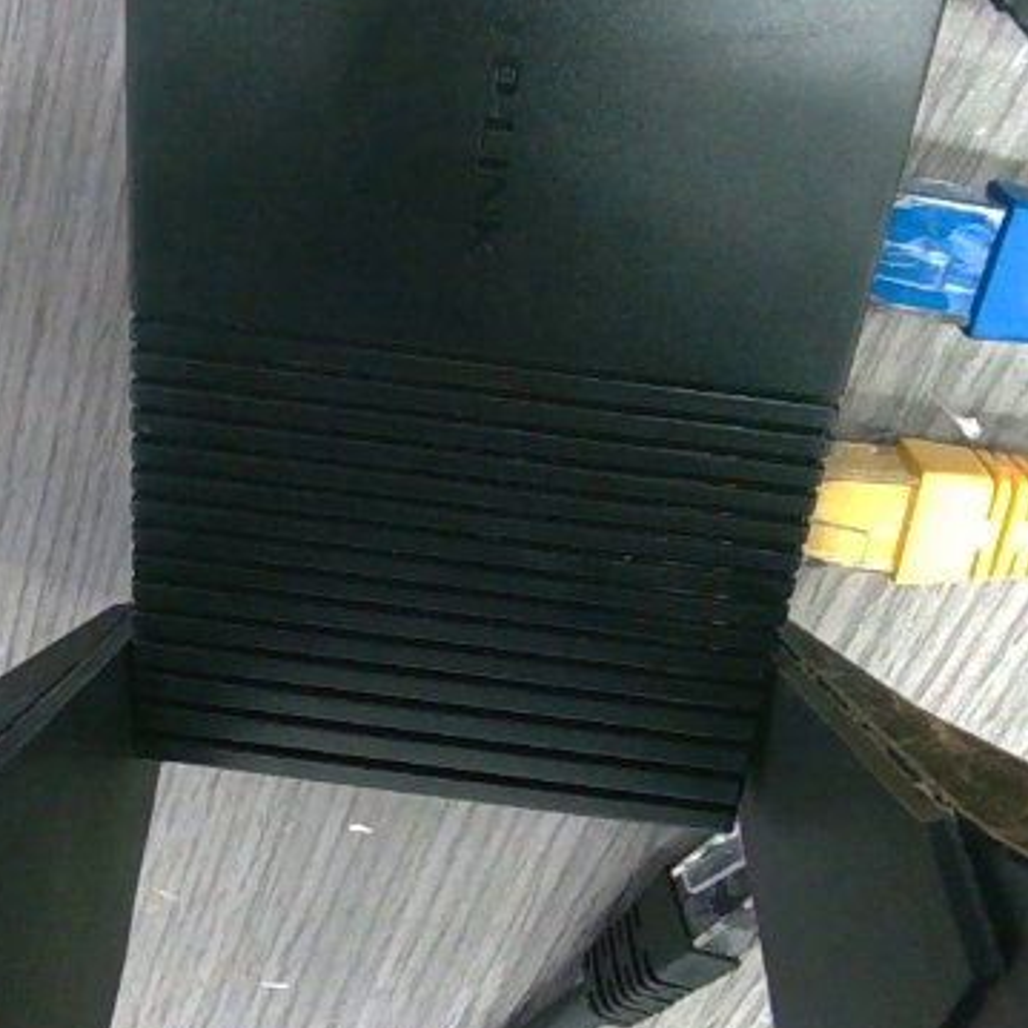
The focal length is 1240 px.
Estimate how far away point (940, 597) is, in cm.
14.9
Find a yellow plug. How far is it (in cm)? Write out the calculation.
Location: (937, 516)
Endpoints: (954, 578), (971, 451)
Apparent size = sqrt((971 - 954)^2 + (578 - 451)^2) = 128 px
Physical size: about 1.3 cm
Depth = focal length * physical size / apparent size = 1240 * 1.3 / 128 = 12.6 cm
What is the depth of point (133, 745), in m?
0.130
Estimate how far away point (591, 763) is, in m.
0.129
